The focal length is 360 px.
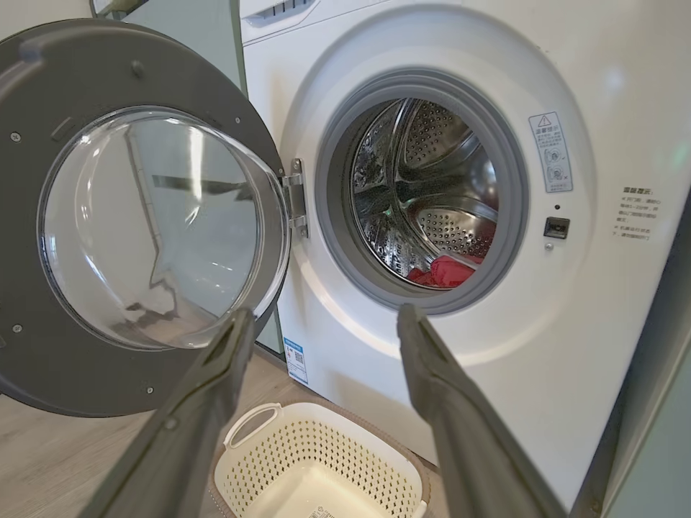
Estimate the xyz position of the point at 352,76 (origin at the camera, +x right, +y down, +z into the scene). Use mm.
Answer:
(8, -255, 489)

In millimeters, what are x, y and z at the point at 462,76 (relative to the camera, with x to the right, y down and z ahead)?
(133, -209, 407)

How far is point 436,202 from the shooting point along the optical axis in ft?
2.830

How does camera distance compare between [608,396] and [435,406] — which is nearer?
[435,406]

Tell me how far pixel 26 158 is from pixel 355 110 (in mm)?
391

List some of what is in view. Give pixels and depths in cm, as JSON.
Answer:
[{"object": "hinge", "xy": [296, 194], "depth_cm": 64.2}, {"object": "basket", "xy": [309, 452], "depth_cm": 65.6}, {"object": "clothes", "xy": [447, 272], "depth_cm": 69.4}, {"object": "drum gasket", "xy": [335, 216], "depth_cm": 63.4}]

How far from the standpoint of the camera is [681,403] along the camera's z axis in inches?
14.68

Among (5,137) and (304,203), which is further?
(304,203)

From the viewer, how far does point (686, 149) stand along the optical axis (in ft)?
0.994

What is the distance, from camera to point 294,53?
522 mm

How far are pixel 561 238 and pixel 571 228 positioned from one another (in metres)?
0.016

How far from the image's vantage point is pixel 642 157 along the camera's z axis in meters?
0.323

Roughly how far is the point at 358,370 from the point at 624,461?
1.339 ft

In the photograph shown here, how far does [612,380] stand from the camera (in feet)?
1.321

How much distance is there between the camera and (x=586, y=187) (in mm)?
370

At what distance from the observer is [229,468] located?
0.533m

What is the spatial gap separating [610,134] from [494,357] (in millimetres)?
299

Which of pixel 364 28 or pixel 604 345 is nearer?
pixel 604 345
